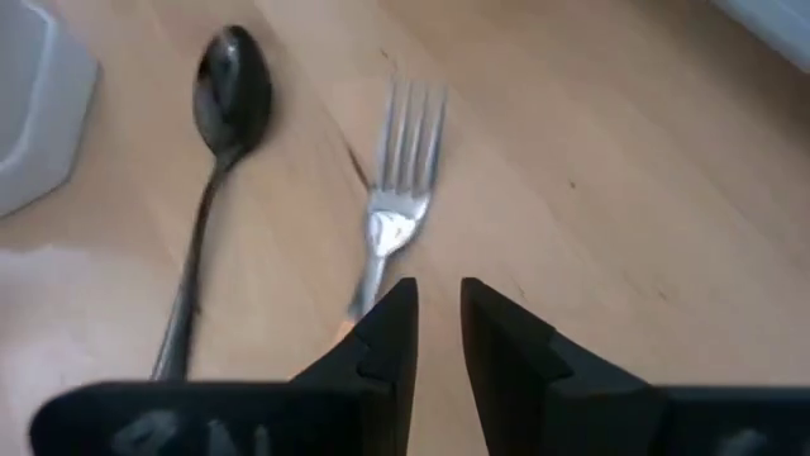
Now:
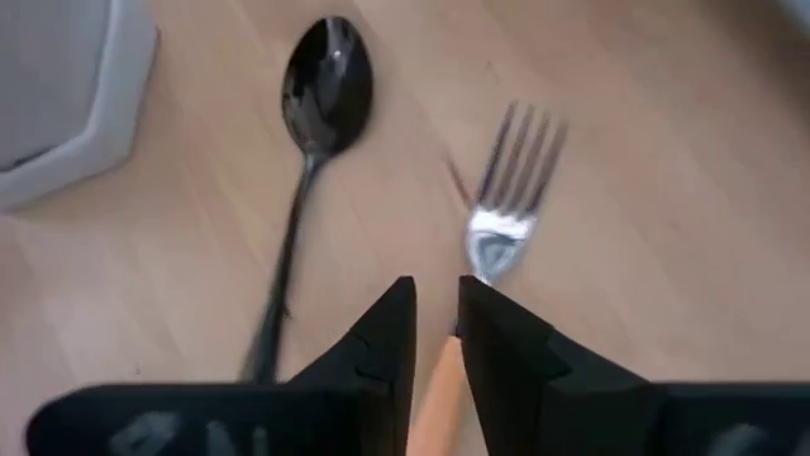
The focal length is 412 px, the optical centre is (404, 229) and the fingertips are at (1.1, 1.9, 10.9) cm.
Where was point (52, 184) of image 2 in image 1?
out of view
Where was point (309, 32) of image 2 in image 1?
[211, 44]
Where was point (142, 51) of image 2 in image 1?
[80, 84]
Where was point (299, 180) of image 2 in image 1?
[211, 182]
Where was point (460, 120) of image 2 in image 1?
[357, 108]
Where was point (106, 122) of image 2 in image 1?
[39, 141]
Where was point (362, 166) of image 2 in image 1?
[271, 163]
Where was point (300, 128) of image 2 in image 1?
[209, 132]
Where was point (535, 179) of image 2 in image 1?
[428, 154]
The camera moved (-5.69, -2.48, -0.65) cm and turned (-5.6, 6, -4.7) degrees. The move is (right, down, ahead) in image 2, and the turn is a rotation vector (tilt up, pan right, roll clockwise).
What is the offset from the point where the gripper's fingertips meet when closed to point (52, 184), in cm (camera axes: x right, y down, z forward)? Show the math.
Same point in image 1: out of view, so can't triangulate
Estimated depth ≈ 17.3 cm
Right of the camera ≈ -15.0 cm
Down from the camera ≈ -1.9 cm
Offset = (right, down, depth) − fingertips = (-15.0, -1.9, 17.3) − (1.1, 1.9, 10.9) = (-16.1, -3.8, 6.4) cm
Is that point where the fingertips would close? no
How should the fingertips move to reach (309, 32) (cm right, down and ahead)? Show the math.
Same point in image 1: (211, 44)
Lens distortion: small
Corrected for the turn = (211, 44) rotated by (5.6, -6, 4.7) degrees = (163, -39)
Disparity in x = 163 − 309 = -146 px
Pixels from centre = 163 − 404 = -241 px
Depth = (focal length × move right − pixels from centre × move ahead) ÷ disparity = (412 × (-5.69) − (-241) × (-0.65)) ÷ (-146) = (-2344.28 − 156.65) ÷ (-146) = -2500.93 ÷ (-146) = 17.1 cm
Right of the camera = (x − centre x) × depth ÷ focal length = (309 − 404) × 17.1 ÷ 412 = -3.9 cm
Down from the camera = (y − centre y) × depth ÷ focal length = (32 − 229) × 17.1 ÷ 412 = -8.2 cm
Offset = (right, down, depth) − fingertips = (-3.9, -8.2, 17.1) − (1.1, 1.9, 10.9) = (-5.0, -10.1, 6.2) cm
Is that point where the fingertips would close? no
